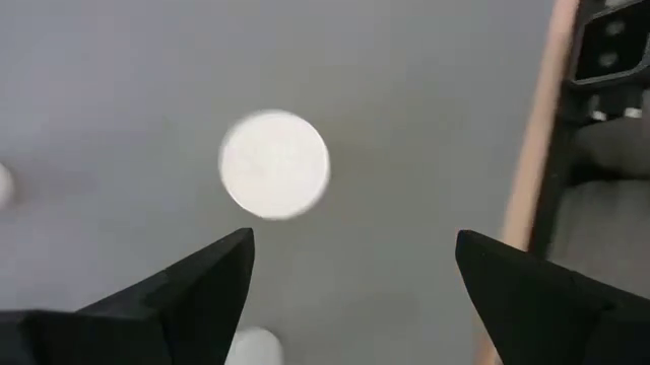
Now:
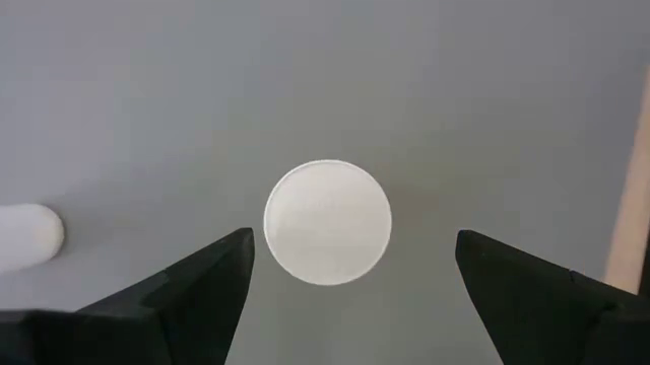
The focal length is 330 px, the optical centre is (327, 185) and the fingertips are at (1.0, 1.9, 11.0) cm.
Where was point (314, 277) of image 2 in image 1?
[264, 210]
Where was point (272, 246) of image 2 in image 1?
[228, 186]
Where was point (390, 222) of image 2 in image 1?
[327, 164]
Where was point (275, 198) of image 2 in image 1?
[229, 144]
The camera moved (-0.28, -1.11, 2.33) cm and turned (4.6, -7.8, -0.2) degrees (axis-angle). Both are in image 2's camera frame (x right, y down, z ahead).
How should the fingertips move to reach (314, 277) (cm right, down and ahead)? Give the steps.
Match in image 1: (264, 210)
Lens distortion: small
Corrected for the turn = (264, 210) rotated by (-4.6, 7.8, 0.2) degrees = (309, 236)
Parallax in y = 236 - 277 = -41 px
Pixels from centre = 236 - 185 = 51 px
Depth = (focal length × move down - pixels from centre × move ahead) / parallax = (330 × (-1.11) - 51 × 2.33) / (-41) = (-366.3 - 118.83) / (-41) = -485.13 / (-41) = 11.8 cm
Right of the camera = (x - centre x) × depth / focal length = (314 - 327) × 11.8 / 330 = -0.5 cm
Down from the camera = (y - centre y) × depth / focal length = (277 - 185) × 11.8 / 330 = 3.3 cm
From the fingertips = (right, down, depth) - fingertips = (-0.5, 3.3, 11.8) - (1.0, 1.9, 11.0) = (-1.5, 1.4, 0.8) cm
Between the fingers? maybe
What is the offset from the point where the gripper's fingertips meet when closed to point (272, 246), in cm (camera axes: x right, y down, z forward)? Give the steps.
Match in image 1: (228, 186)
Lens distortion: small
Corrected for the turn = (228, 186) rotated by (-4.6, 7.8, 0.2) degrees = (275, 212)
Parallax in y = 212 - 246 = -34 px
Pixels from centre = 212 - 185 = 27 px
Depth = (focal length × move down - pixels from centre × move ahead) / parallax = (330 × (-1.11) - 27 × 2.33) / (-34) = (-366.3 - 62.91) / (-34) = -429.21 / (-34) = 12.6 cm
Right of the camera = (x - centre x) × depth / focal length = (272 - 327) × 12.6 / 330 = -2.1 cm
Down from the camera = (y - centre y) × depth / focal length = (246 - 185) × 12.6 / 330 = 2.3 cm
From the fingertips = (right, down, depth) - fingertips = (-2.1, 2.3, 12.6) - (1.0, 1.9, 11.0) = (-3.1, 0.4, 1.6) cm
Between the fingers? maybe
